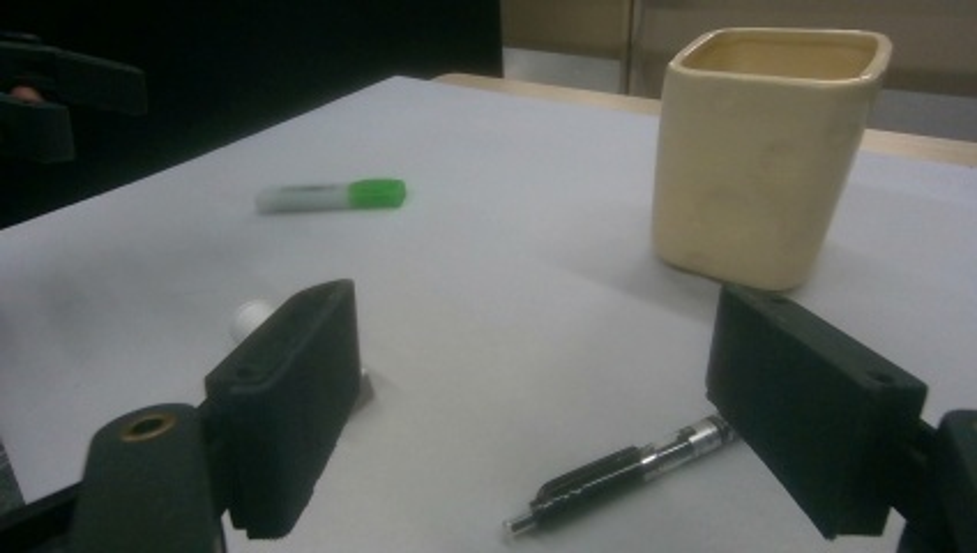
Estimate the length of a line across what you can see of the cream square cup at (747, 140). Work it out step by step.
Physical size ~ 8.3 cm
Edges: (663, 112), (847, 173)
Size in the image = sqrt((847 - 663)**2 + (173 - 112)**2) = 194 px
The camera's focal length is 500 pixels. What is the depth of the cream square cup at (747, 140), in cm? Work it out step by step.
Distance from the camera = focal length * physical size / size in the image = 500 * 8.3 / 194 = 21.4 cm
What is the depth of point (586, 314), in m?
0.270
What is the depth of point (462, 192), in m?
0.393
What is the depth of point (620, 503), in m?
0.187
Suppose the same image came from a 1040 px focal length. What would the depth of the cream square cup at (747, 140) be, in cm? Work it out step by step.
Distance from the camera = focal length * physical size / size in the image = 1040 * 8.3 / 194 = 44.5 cm
